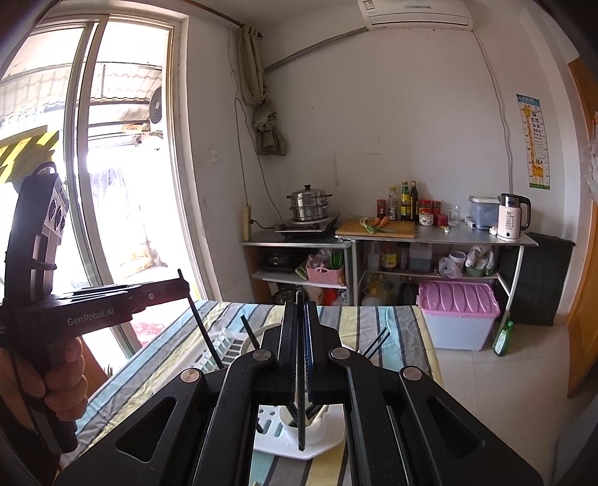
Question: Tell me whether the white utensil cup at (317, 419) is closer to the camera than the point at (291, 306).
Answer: Nope.

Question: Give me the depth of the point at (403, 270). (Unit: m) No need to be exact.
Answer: 1.44 meters from the camera.

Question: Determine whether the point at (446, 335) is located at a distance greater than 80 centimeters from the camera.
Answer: Yep.

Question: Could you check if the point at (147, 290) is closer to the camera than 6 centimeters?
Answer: Nope.

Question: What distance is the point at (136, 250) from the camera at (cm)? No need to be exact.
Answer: Maybe 310 centimeters.

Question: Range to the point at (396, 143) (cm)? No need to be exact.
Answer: 133 centimeters from the camera.

